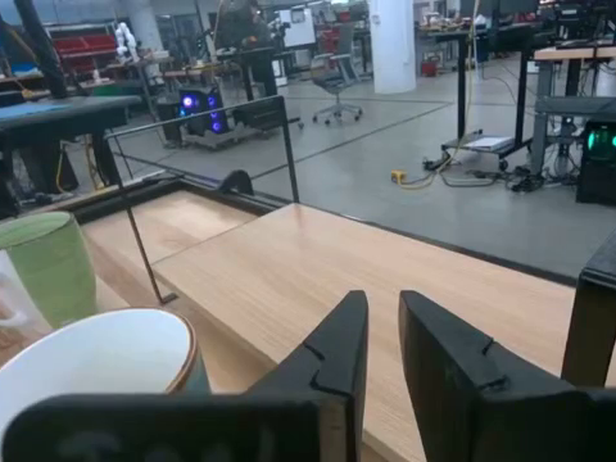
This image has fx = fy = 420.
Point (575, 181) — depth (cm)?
252.3 cm
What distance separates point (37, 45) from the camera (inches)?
52.3 in
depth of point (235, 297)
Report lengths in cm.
35.5 cm
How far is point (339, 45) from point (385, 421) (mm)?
4965 mm
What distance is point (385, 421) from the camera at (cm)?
21.9 cm
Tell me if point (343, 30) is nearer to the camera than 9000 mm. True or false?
True
